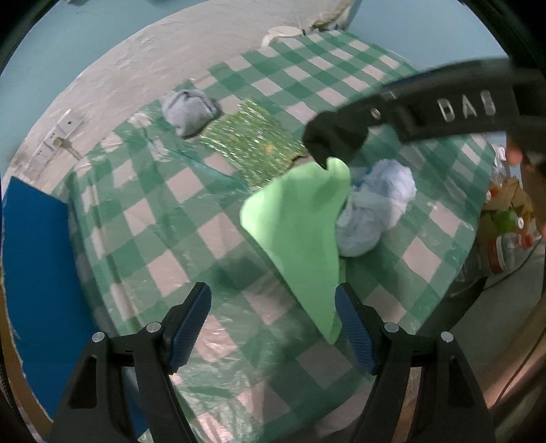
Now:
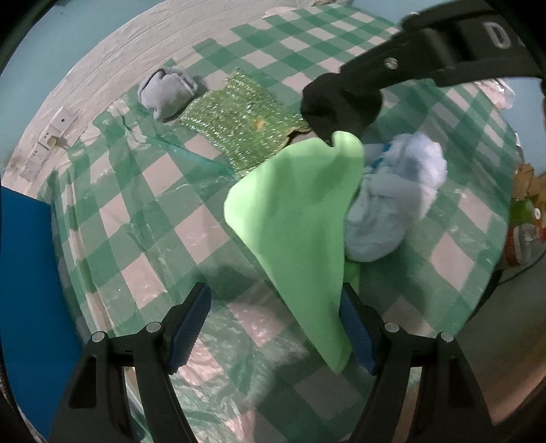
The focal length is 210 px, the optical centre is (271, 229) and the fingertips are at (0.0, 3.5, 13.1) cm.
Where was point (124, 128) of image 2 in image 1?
[146, 140]
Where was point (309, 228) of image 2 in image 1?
[310, 232]
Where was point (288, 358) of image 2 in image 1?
[292, 334]
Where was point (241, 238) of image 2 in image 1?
[255, 239]
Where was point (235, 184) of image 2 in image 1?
[250, 196]
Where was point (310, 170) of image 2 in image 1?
[309, 188]
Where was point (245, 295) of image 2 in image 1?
[256, 284]
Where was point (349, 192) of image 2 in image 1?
[338, 205]
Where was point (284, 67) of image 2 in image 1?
[288, 96]
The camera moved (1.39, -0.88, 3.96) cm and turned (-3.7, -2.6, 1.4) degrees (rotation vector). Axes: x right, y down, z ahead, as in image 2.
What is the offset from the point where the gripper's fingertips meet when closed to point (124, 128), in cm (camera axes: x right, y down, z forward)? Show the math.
In image 1: (146, 140)
Lens distortion: too large to triangulate
Depth by eye ≈ 16.9 cm
Right of the camera ≈ -16.4 cm
Down from the camera ≈ -11.2 cm
From the fingertips = (right, down, depth) - fingertips = (-16.4, -11.2, 16.9) - (0.0, 3.5, 13.1) = (-16.4, -14.7, 3.8) cm
Between the fingers? no
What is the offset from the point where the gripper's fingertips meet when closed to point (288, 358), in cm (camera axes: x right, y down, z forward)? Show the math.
In image 1: (292, 334)
Lens distortion: too large to triangulate
Depth by eye ≈ 11.3 cm
Right of the camera ≈ 1.0 cm
Down from the camera ≈ 8.1 cm
From the fingertips = (right, down, depth) - fingertips = (1.0, 8.1, 11.3) - (0.0, 3.5, 13.1) = (1.0, 4.6, -1.8) cm
Between the fingers? no
